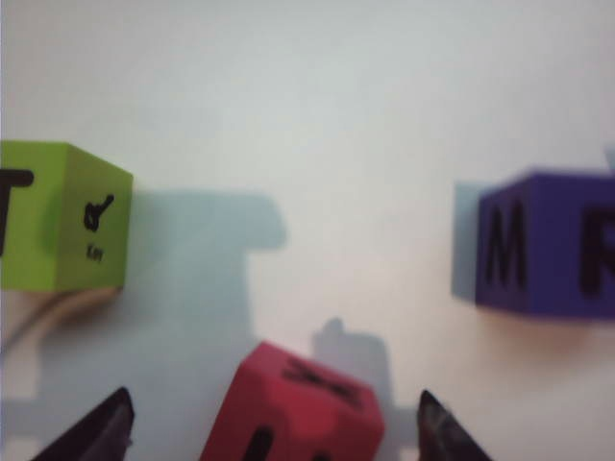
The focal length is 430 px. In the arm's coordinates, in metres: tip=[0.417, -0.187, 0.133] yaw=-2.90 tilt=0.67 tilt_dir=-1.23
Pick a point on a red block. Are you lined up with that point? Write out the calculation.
Red block: pixel (291, 408)
Going straight down, the gripper lands at: (301, 366)
Gap right in the picture ≈ -0.001 m
Gap up in the picture ≈ -0.010 m
Picture right, in the arm's axes = (cos(yaw), sin(yaw)) = (cos(-2.90), sin(-2.90)) = (-0.971, -0.239)
Picture up, in the arm's axes = (-sin(yaw), cos(yaw)) = (0.239, -0.971)
Move = gap right * picture right + gap up * picture up = -0.001 * (-0.971, -0.239) + (-0.010) * (0.239, -0.971) = (-0.001, 0.010) m
Target = tip + move = (0.417, -0.187) + (-0.001, 0.010) = (0.416, -0.177) m
Length of the move = sqrt((-0.001)^2 + 0.010^2) = 0.010 m
Lined up (within 0.02 m)? 0.010 < 0.02, so yes
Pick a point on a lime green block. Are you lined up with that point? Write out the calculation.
Lime green block: pixel (67, 220)
Going straight down, the gripper lands at: (301, 366)
Gap right in the picture ≈ -0.080 m
Gap up in the picture ≈ 0.048 m
Picture right, in the arm's axes = (cos(yaw), sin(yaw)) = (cos(-2.90), sin(-2.90)) = (-0.971, -0.239)
Picture up, in the arm's axes = (-sin(yaw), cos(yaw)) = (0.239, -0.971)
Move = gap right * picture right + gap up * picture up = -0.080 * (-0.971, -0.239) + 0.048 * (0.239, -0.971) = (0.089, -0.027) m
Target = tip + move = (0.417, -0.187) + (0.089, -0.027) = (0.506, -0.214) m
Length of the move = sqrt(0.089^2 + (-0.027)^2) = 0.093 m
Lined up (within 0.02 m)? 0.093 >= 0.02, so no
